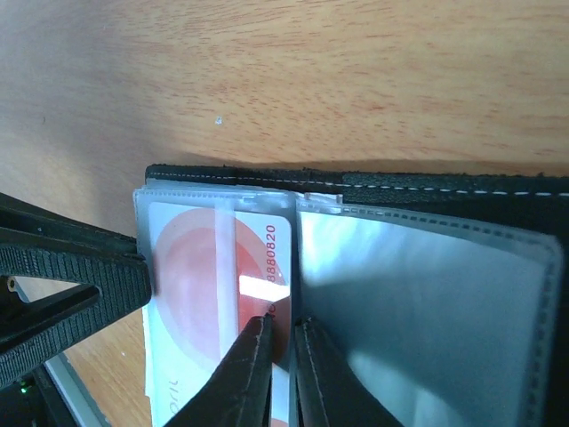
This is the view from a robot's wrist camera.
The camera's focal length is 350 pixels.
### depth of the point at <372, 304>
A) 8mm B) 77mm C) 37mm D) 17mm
B

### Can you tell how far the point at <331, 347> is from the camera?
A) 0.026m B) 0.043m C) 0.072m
C

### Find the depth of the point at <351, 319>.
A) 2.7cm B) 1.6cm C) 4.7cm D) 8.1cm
D

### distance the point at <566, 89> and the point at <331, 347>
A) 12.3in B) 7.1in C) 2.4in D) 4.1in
C

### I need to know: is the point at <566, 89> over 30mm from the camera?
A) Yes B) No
A

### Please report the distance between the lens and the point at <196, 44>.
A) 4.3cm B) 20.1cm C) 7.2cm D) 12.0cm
D

